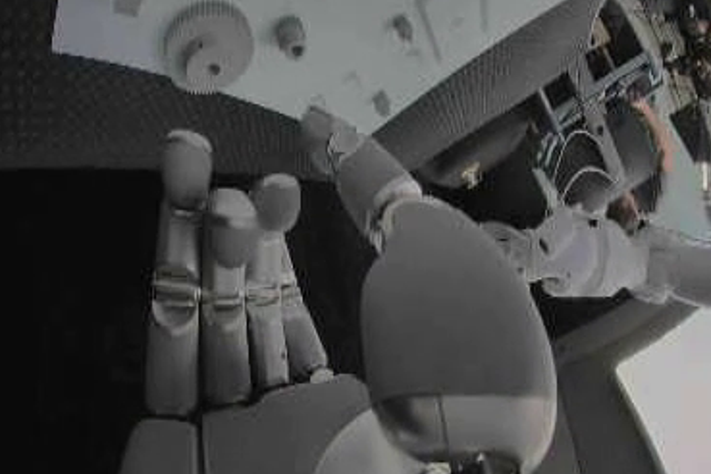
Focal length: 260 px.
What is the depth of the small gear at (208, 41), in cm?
14.0
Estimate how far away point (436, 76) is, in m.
0.320
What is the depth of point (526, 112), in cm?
117.2
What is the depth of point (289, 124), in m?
0.293
